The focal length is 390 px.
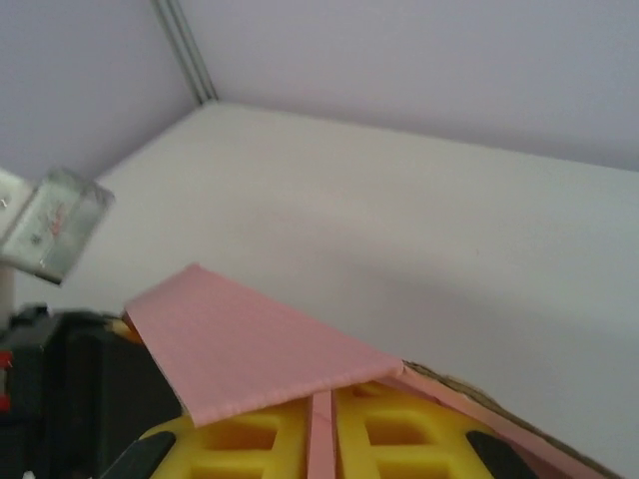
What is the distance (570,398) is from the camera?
275 mm

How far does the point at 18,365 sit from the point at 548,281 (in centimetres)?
37.1

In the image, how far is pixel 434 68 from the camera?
0.500 meters

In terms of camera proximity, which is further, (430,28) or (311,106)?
(311,106)

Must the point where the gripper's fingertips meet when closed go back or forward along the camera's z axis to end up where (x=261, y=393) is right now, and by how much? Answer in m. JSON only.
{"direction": "back", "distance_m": 0.025}

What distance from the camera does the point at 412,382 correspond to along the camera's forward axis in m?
0.074

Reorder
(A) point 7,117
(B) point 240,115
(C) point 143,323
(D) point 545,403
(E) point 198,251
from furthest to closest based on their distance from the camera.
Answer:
1. (B) point 240,115
2. (A) point 7,117
3. (E) point 198,251
4. (D) point 545,403
5. (C) point 143,323

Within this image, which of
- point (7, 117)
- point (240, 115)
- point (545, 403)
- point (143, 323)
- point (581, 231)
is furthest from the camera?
point (240, 115)

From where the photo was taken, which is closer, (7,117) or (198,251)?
(198,251)

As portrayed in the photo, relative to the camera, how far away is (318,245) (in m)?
0.433

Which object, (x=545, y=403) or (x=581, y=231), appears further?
(x=581, y=231)

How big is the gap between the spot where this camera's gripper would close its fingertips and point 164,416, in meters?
0.114

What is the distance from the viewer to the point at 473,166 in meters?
0.474

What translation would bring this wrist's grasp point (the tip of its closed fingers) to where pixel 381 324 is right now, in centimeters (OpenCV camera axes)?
(5.3, 4.1, 25.4)

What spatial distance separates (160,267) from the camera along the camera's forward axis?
460 mm

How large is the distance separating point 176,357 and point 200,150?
601mm

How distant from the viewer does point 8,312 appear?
170mm

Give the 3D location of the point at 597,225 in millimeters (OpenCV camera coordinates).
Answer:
(268, -14, 375)

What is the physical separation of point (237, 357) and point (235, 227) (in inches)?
16.24

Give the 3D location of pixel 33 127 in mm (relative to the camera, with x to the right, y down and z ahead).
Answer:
(-439, -170, 588)

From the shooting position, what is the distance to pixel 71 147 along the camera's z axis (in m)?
0.638

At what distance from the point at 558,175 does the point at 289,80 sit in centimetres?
44.7

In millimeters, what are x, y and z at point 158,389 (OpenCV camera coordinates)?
(-72, 66, 170)

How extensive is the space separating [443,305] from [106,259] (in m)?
0.408

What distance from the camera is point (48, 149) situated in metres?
0.613

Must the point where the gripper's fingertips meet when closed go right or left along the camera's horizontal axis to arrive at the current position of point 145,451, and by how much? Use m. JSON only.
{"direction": "left", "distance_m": 0.028}

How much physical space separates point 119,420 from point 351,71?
0.546 metres
